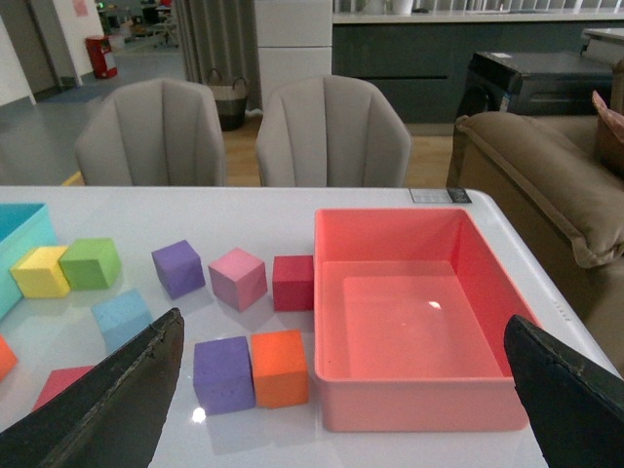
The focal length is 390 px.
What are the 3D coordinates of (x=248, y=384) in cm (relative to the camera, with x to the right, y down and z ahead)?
(-7.1, 16.1, 42.6)

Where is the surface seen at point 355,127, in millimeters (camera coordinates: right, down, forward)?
(126, -328, 1142)

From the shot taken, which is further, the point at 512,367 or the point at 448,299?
the point at 448,299

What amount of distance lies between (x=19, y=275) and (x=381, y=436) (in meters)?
0.57

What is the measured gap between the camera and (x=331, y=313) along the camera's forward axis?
578mm

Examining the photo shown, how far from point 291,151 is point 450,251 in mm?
649

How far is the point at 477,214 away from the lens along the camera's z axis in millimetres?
833

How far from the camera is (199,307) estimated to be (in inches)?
23.52

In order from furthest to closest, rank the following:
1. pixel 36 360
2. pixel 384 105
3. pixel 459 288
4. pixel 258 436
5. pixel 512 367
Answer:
pixel 384 105 > pixel 459 288 > pixel 36 360 > pixel 258 436 > pixel 512 367

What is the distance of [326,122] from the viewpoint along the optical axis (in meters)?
1.15

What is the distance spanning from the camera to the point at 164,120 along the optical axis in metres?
1.21

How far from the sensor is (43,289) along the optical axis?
1.971 feet

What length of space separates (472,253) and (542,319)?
14.0cm

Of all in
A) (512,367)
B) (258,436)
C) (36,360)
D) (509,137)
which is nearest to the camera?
(512,367)

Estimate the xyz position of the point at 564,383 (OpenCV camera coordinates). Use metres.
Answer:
(0.052, 0.030, 0.079)

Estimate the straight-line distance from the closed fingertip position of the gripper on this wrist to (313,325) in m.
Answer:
0.48

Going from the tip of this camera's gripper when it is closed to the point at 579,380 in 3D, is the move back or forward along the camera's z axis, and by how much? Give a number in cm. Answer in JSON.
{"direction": "back", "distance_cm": 2.5}

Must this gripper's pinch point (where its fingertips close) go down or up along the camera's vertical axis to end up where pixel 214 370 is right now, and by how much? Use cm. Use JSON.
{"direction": "down", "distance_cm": 12.1}

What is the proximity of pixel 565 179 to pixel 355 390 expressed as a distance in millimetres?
1015

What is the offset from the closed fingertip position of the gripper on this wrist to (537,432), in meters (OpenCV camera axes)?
(0.043, 0.021, -0.013)

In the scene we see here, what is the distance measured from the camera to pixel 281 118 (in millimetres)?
1121

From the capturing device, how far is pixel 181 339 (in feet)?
0.33

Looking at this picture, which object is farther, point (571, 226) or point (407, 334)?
point (571, 226)

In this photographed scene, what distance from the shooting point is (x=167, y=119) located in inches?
47.04

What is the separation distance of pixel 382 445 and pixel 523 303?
0.23 m

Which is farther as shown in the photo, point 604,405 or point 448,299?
point 448,299

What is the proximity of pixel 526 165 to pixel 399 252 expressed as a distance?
818 mm
